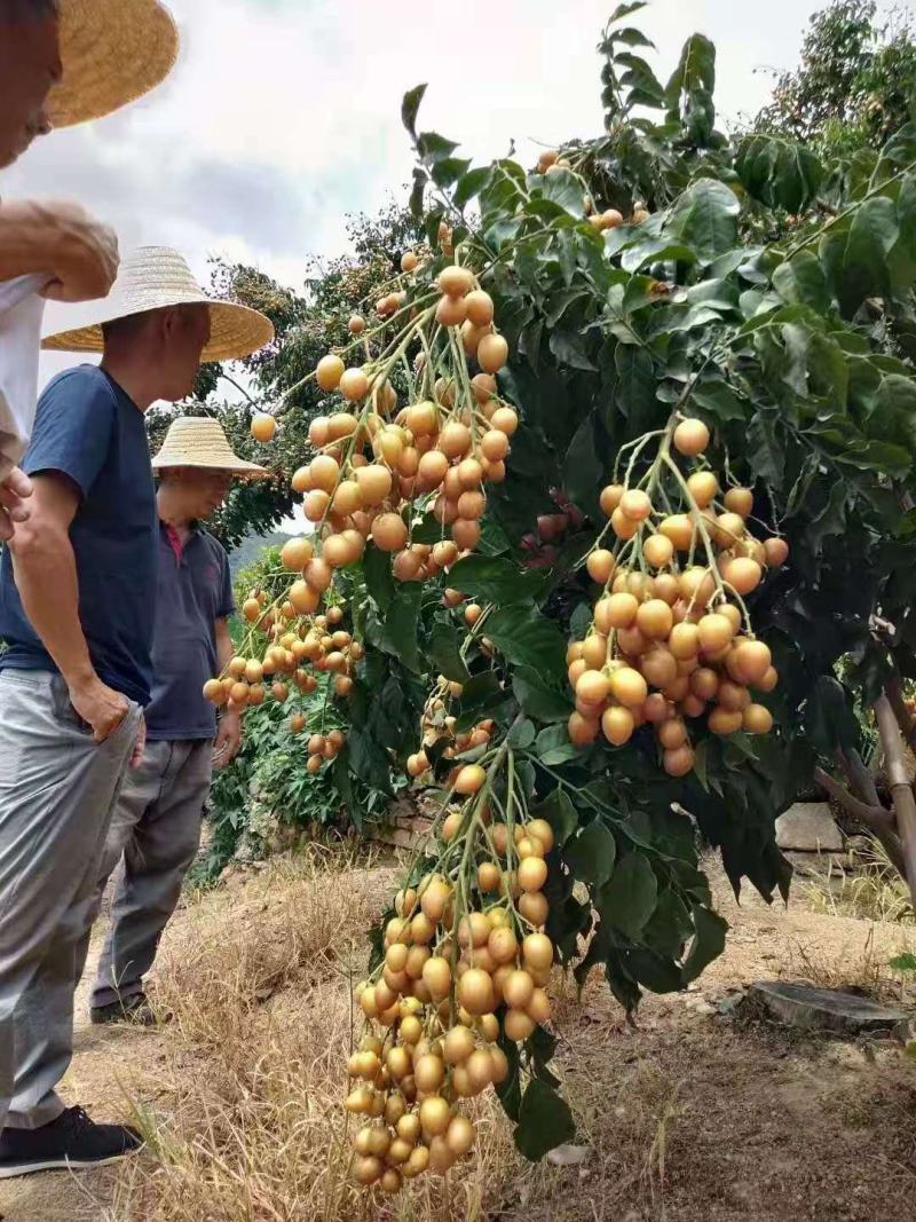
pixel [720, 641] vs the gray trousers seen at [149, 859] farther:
The gray trousers seen at [149, 859].
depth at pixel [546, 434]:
2.05 meters.
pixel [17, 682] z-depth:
2.73 meters.
